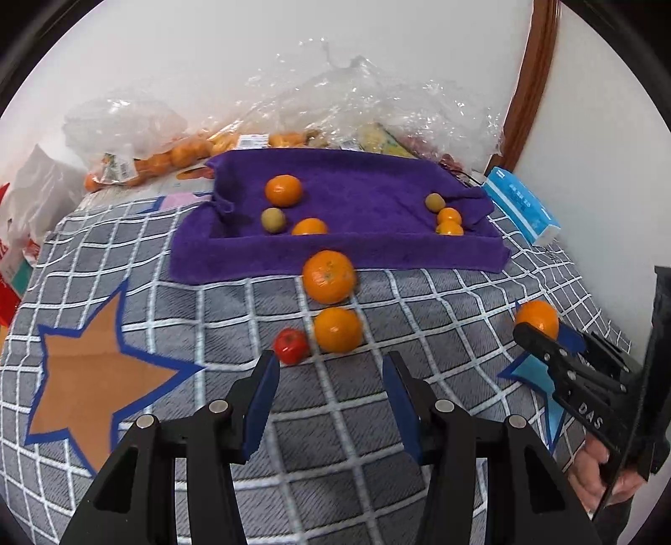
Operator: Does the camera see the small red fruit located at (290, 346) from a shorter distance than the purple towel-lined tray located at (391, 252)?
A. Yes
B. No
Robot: A
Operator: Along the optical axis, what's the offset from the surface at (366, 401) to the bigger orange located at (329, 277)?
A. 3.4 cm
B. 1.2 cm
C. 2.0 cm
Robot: A
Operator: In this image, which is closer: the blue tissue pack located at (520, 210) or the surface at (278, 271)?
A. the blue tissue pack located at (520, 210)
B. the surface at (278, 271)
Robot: B
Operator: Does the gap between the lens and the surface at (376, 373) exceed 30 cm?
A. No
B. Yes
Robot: A
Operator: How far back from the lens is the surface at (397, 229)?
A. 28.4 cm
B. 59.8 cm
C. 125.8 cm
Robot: A
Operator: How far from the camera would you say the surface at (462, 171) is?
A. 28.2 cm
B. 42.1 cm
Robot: B
